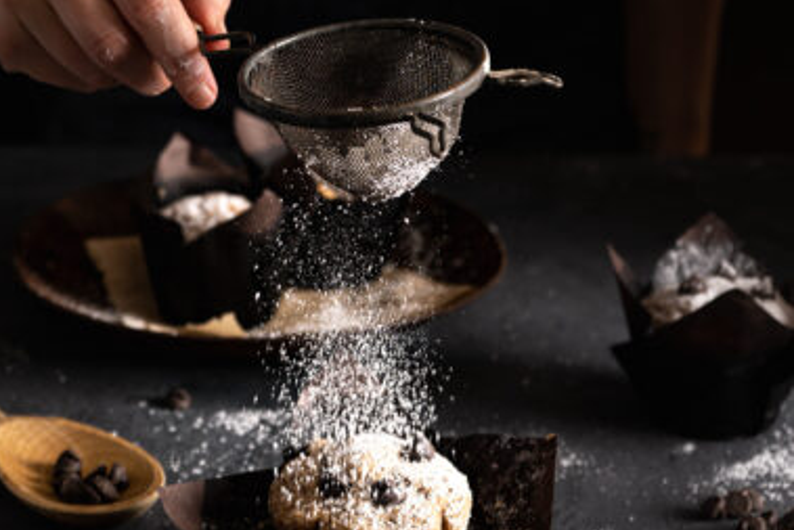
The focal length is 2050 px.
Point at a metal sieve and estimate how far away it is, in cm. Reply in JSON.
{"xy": [373, 99], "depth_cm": 72.7}
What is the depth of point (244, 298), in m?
0.765
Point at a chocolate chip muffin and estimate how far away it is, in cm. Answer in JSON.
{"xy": [371, 514], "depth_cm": 64.3}
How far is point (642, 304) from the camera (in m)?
0.728
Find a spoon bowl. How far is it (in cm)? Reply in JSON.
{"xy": [40, 453], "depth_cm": 70.2}
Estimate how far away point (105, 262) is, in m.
0.811
